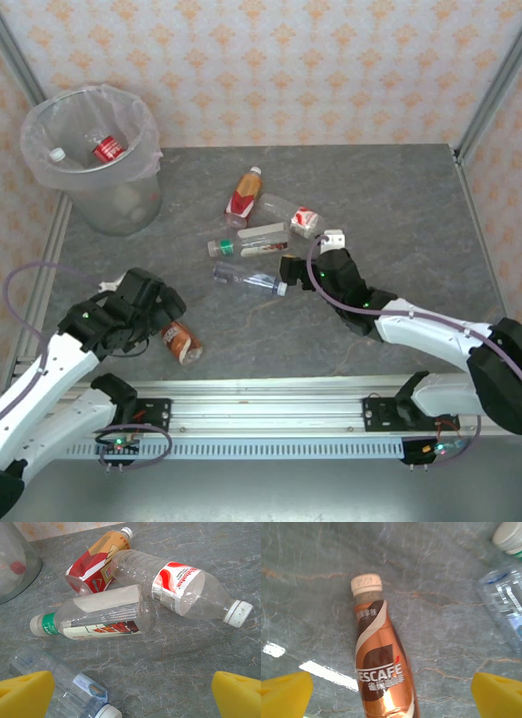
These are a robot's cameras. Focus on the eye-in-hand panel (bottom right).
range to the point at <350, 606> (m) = 0.187
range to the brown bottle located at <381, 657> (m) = 0.150
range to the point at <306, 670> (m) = 0.179
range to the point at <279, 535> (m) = 0.160
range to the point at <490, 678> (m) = 0.080
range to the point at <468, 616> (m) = 0.239
